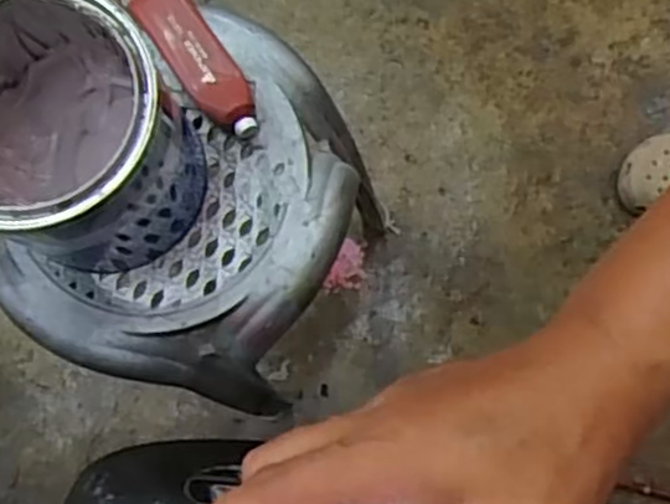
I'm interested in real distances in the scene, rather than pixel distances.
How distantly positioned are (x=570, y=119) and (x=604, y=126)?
0.164 ft

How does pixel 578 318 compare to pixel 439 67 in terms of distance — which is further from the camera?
pixel 439 67

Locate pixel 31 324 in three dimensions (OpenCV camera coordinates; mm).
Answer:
(-253, 60, 721)

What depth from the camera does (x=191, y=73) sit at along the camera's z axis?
72.7 centimetres

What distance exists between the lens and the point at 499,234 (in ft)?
3.802

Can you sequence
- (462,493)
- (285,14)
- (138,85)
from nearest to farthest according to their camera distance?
(462,493), (138,85), (285,14)

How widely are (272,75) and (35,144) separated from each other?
20.5 cm

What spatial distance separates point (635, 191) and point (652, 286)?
88.1 cm

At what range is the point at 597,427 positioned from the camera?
0.273 meters

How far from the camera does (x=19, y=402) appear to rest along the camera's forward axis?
3.796 feet

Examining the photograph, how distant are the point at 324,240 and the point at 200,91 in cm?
16.6

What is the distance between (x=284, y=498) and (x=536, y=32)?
1057 millimetres

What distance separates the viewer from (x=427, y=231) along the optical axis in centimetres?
116.4

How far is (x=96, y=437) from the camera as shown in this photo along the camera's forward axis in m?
1.143

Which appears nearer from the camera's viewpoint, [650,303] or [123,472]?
[650,303]

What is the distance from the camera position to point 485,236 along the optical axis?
3.806 ft

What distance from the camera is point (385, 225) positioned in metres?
1.158

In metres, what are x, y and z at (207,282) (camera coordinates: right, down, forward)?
(-0.106, 0.025, 0.716)

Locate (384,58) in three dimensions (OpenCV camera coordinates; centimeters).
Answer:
(7.1, -27.8, 121.2)

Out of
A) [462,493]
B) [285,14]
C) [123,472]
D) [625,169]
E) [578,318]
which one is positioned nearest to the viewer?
[462,493]

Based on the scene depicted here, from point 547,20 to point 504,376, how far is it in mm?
1026

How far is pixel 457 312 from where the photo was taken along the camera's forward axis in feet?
3.754

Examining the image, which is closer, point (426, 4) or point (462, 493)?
point (462, 493)
